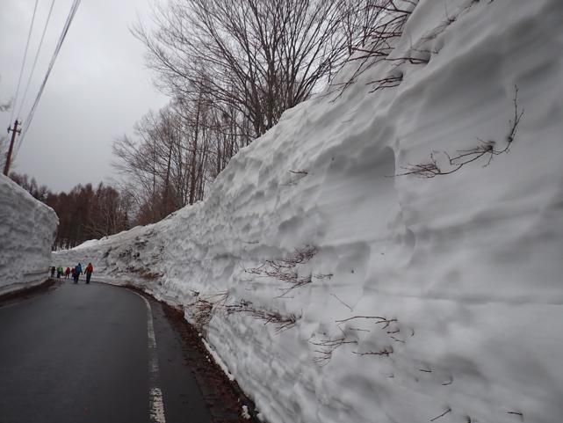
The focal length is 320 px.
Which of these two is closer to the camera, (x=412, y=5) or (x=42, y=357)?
(x=412, y=5)

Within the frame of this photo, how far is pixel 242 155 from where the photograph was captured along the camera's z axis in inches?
281

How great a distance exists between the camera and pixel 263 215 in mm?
5117

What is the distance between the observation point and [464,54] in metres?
2.04

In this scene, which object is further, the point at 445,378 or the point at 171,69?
the point at 171,69

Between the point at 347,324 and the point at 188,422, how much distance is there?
7.14ft

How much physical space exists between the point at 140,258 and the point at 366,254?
20070mm

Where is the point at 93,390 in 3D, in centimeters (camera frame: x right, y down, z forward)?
(-231, 220, 391)

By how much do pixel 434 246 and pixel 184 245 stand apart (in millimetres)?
10930

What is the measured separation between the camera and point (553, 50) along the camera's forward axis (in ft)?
5.31

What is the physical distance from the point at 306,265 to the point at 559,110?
252 cm

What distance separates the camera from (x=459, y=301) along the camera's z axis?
1.77m

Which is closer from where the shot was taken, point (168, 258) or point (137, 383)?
point (137, 383)

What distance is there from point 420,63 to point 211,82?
9788 millimetres

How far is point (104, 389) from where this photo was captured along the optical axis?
13.1ft

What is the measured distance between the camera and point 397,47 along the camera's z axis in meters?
2.78

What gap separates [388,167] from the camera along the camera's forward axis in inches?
109

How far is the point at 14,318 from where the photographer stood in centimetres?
741

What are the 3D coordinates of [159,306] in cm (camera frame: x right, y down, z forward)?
(-441, 342, 1151)

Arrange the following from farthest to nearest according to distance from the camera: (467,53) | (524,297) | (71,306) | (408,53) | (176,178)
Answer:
1. (176,178)
2. (71,306)
3. (408,53)
4. (467,53)
5. (524,297)

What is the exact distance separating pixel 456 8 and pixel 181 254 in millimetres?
11627

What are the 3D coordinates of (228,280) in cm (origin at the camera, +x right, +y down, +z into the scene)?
(-101, 133, 613)

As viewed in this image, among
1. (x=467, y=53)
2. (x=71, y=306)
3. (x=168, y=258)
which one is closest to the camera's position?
(x=467, y=53)
